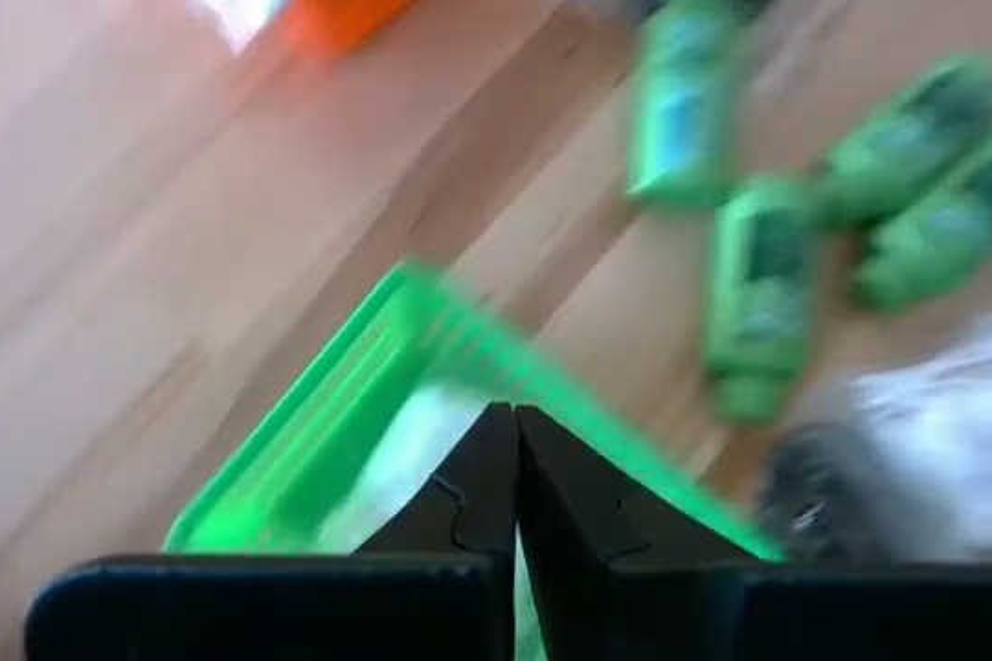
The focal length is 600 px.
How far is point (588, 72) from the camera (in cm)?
26.2
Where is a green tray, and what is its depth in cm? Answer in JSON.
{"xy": [419, 336], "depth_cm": 23.5}
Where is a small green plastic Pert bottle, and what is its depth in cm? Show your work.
Position in the image: (763, 281)
Opposite edges: (751, 424), (770, 176)
Size in pixels = √((770 − 751)² + (424 − 176)²) = 249 px
Real size ≈ 10.0 cm
Distance = focal length × real size / size in pixels = 600 × 10.0 / 249 = 24.1 cm
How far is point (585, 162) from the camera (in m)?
0.26
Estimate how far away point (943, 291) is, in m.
0.25
